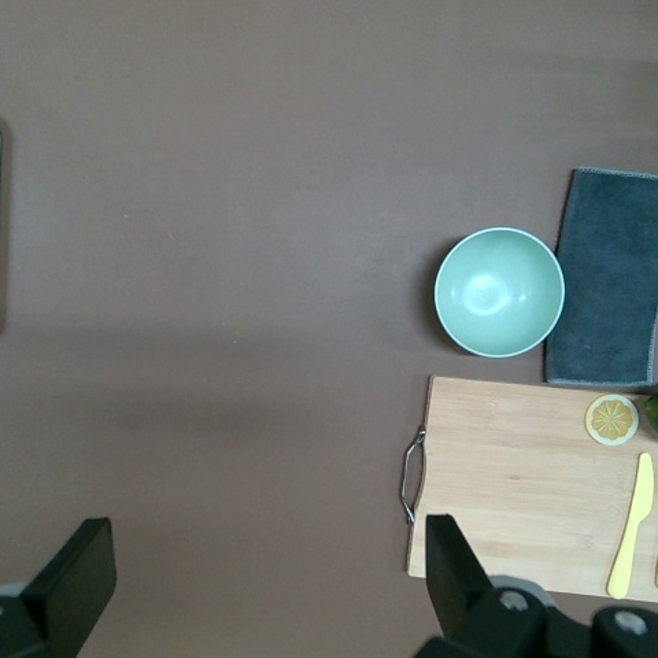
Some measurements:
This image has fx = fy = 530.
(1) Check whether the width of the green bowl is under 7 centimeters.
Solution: no
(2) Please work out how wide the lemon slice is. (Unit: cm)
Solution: 5.8 centimeters
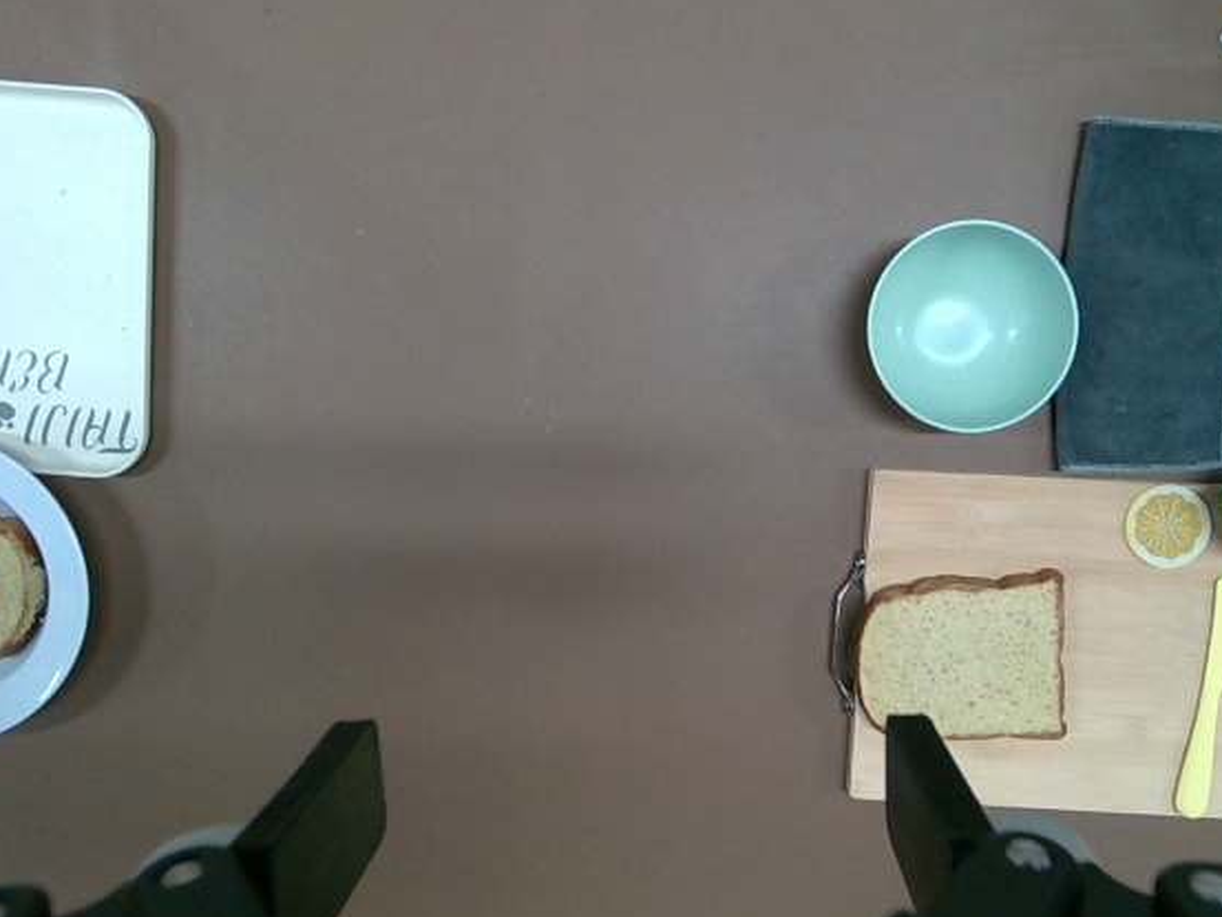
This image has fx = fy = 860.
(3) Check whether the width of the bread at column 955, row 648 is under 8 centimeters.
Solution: no
